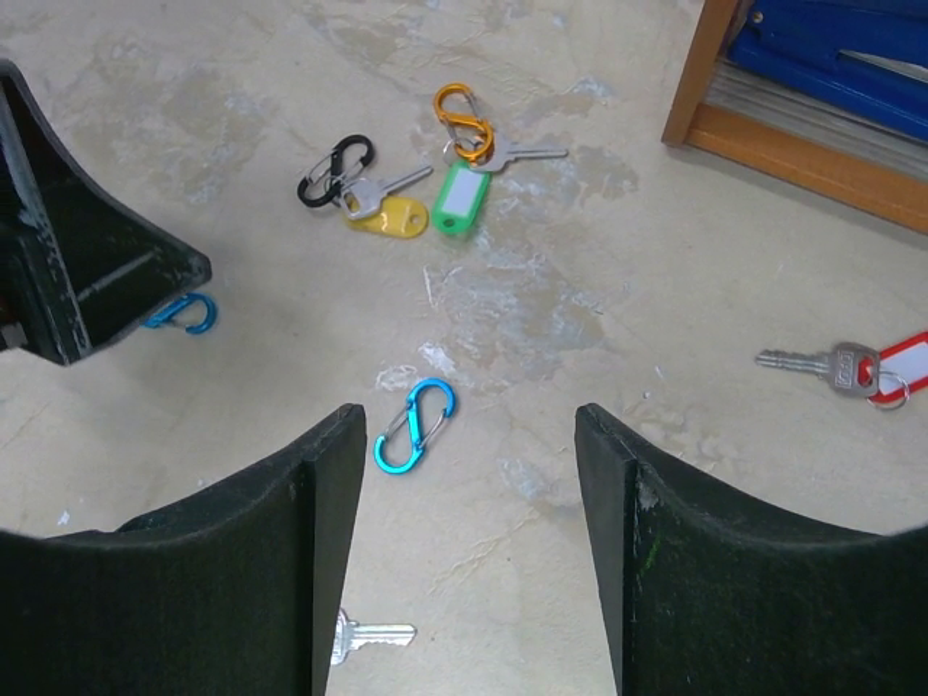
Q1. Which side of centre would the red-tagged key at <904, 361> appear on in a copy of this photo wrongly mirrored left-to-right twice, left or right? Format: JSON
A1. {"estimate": "right"}

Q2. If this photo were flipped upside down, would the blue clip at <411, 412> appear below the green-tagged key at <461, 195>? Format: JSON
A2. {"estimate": "no"}

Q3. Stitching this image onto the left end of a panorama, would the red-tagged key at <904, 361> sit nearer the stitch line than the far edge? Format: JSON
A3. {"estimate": "yes"}

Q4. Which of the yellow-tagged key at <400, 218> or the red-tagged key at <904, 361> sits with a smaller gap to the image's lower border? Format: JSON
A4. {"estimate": "the red-tagged key"}

